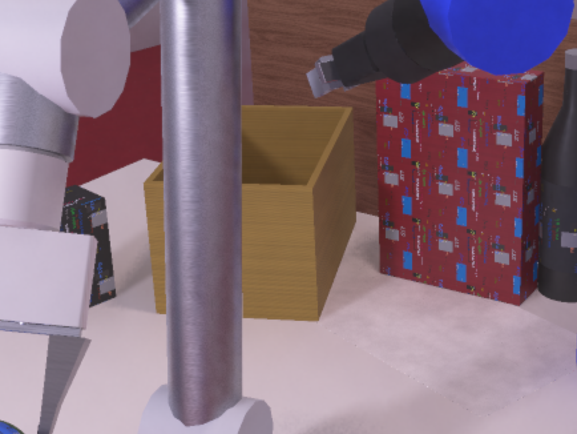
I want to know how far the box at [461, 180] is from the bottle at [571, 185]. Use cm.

13

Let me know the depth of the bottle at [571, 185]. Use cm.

135

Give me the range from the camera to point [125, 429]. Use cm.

121

